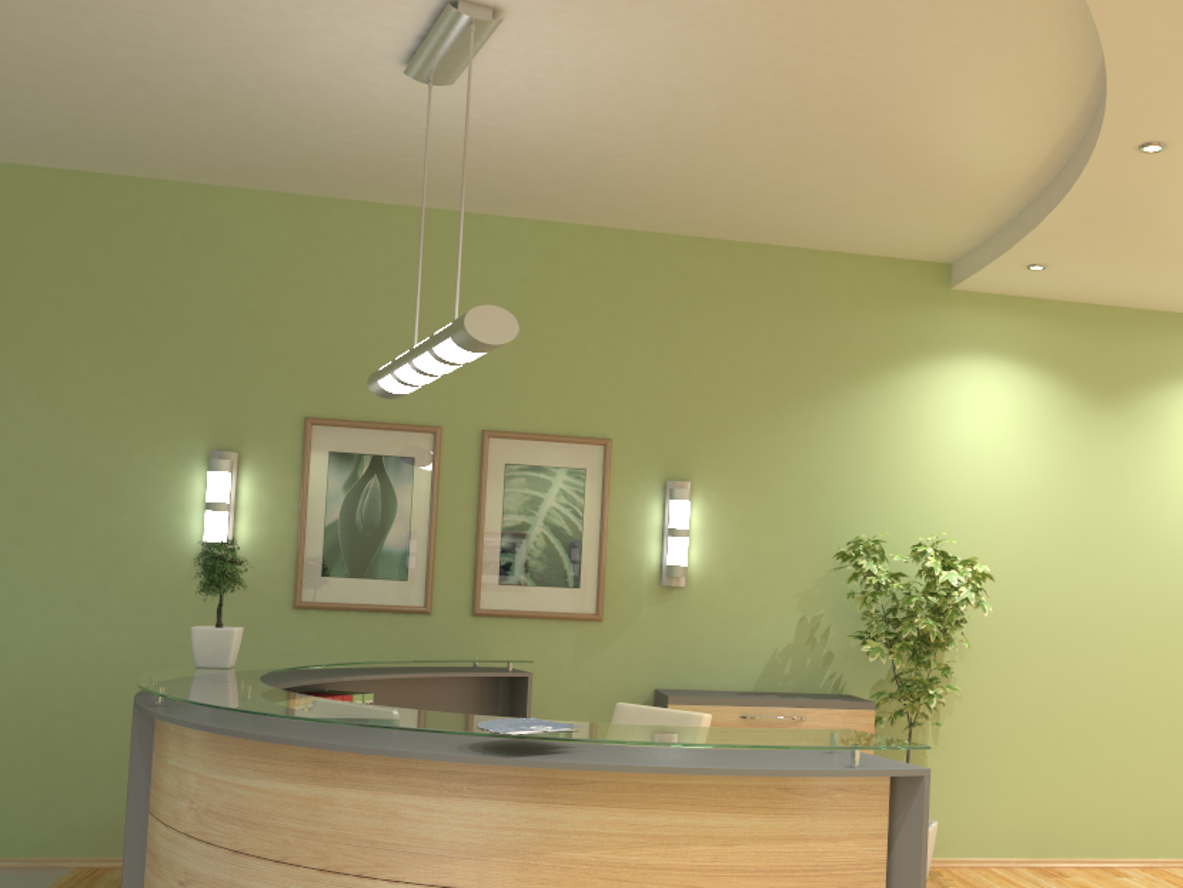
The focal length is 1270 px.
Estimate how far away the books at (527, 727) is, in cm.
327.2
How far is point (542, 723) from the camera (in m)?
3.388
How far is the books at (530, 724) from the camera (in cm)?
337.3
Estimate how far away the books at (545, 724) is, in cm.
340.6
